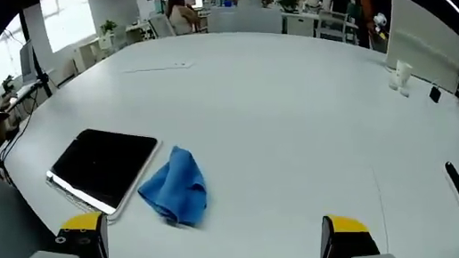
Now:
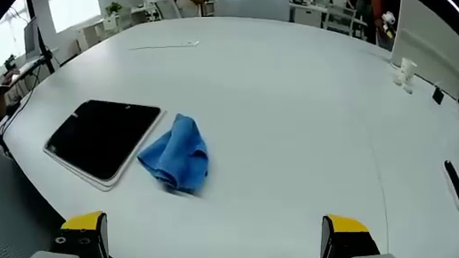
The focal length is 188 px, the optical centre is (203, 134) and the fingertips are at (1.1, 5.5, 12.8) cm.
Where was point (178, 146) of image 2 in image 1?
[176, 181]
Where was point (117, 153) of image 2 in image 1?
[118, 184]
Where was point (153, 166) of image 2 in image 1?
[154, 201]
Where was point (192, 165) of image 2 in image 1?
[191, 198]
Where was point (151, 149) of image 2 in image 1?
[151, 184]
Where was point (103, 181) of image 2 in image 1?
[107, 215]
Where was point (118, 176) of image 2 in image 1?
[120, 210]
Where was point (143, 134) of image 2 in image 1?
[142, 166]
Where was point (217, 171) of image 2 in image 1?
[215, 203]
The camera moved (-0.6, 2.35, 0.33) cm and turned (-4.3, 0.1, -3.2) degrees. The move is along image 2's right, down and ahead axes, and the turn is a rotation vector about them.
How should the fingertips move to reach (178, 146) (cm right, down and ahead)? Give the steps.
Match in image 1: (176, 181)
Lens distortion: small
With the camera's turn undone = (176, 181) rotated by (4.3, -0.1, 3.2) degrees = (174, 165)
Parallax in y = 165 - 146 = 19 px
Pixels from centre = 165 - 134 = 31 px
Depth = (focal length * move down - pixels from centre * move ahead) / parallax = (188 * 2.35 - 31 * 0.33) / 19 = (441.8 - 10.23) / 19 = 431.57 / 19 = 22.7 cm
Right of the camera = (x - centre x) * depth / focal length = (178 - 203) * 22.7 / 188 = -3.0 cm
Down from the camera = (y - centre y) * depth / focal length = (146 - 134) * 22.7 / 188 = 1.4 cm
From the fingertips = (right, down, depth) - fingertips = (-3.0, 1.4, 22.7) - (1.1, 5.5, 12.8) = (-4.1, -4.1, 9.9) cm
Between the fingers? no
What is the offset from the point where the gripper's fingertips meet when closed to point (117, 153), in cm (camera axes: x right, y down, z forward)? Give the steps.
Match in image 1: (118, 184)
Lens distortion: too large to triangulate
Depth by eye ≈ 25.0 cm
Right of the camera ≈ -12.6 cm
Down from the camera ≈ 2.8 cm
From the fingertips = (right, down, depth) - fingertips = (-12.6, 2.8, 25.0) - (1.1, 5.5, 12.8) = (-13.7, -2.7, 12.2) cm
Between the fingers? no
